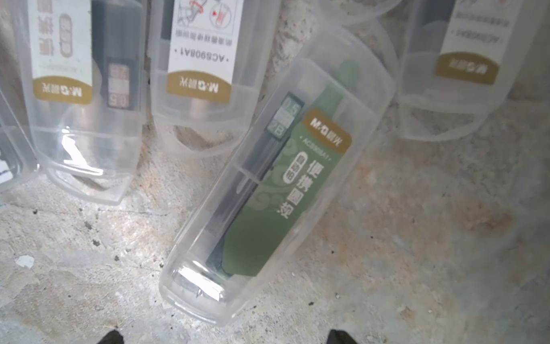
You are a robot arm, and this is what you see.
d_depth(pixel column 477, row 250, pixel column 173, row 274) ... 3.2 cm
extra camera distance pixel column 523, row 302 compared to pixel column 114, row 218 ... 5.4 cm
pixel column 439, row 304 depth from viewpoint ... 16.6 cm
pixel column 200, row 66 distance to camera ... 11.1 cm
Distance (pixel column 439, row 304, pixel column 523, row 302) ... 4.8 cm
pixel column 61, row 10 depth (from camera) ... 9.2 cm
